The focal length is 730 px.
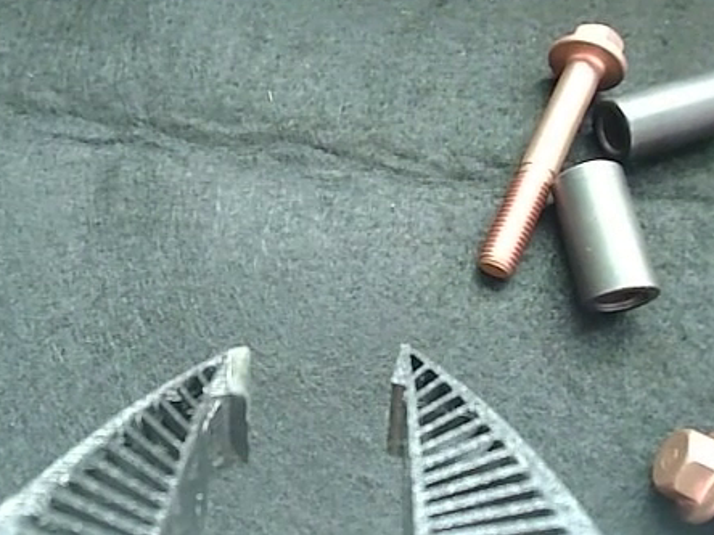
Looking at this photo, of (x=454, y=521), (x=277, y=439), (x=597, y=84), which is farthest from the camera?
(x=597, y=84)

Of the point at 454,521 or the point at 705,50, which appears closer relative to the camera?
the point at 454,521

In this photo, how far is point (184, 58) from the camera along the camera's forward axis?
0.632ft

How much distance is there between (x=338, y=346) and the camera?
0.549 feet

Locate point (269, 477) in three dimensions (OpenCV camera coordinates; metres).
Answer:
(-0.019, 0.045, 0.156)

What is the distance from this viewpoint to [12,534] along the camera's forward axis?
0.077 meters

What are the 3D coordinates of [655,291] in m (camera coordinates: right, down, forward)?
(0.065, 0.005, 0.168)

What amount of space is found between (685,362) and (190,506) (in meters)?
0.126

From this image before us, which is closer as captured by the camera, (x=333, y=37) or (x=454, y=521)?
(x=454, y=521)

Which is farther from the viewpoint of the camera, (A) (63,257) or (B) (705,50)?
(B) (705,50)

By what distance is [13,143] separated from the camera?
0.180 meters

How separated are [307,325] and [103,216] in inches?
2.25

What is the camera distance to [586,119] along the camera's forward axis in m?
0.194

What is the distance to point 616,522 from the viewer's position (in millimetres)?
160

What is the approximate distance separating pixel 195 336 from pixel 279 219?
0.035m

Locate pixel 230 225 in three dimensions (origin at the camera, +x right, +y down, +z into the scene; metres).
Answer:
(-0.031, -0.010, 0.176)

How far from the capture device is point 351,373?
6.51 inches

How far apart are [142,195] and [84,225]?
16 mm

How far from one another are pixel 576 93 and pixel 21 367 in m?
0.148

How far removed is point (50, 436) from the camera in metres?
0.155

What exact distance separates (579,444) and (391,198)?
7.1 centimetres

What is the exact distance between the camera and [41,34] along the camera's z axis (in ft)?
0.631

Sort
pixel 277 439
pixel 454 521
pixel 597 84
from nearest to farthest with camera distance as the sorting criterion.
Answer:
1. pixel 454 521
2. pixel 277 439
3. pixel 597 84
